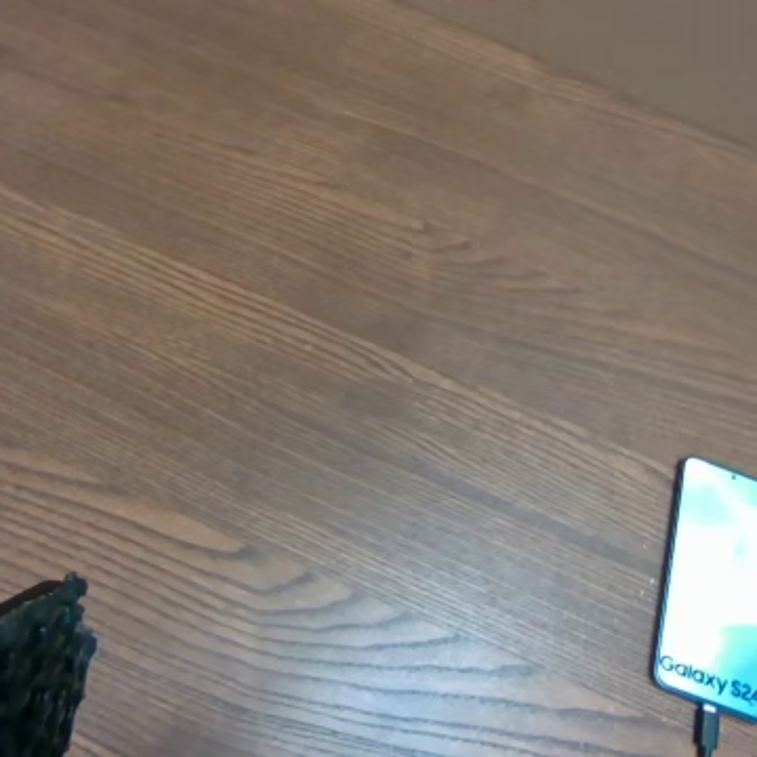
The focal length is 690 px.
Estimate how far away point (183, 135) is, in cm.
54.0
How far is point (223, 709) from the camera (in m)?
0.359
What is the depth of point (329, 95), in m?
0.592
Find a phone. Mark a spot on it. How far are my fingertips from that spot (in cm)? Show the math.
Where the fingertips would meet: pixel (407, 621), depth ≈ 9.5 cm
Phone: pixel (722, 570), depth ≈ 44.3 cm
Ahead = object depth − fingertip depth = 44.3 − 9.5 = 34.8 cm
Right of the fingertips ≈ 20.2 cm
Down from the fingertips ≈ 9.1 cm
Distance = √(ahead² + right² + down²) = √(34.8² + 20.2² + 9.1²) = 41.3 cm
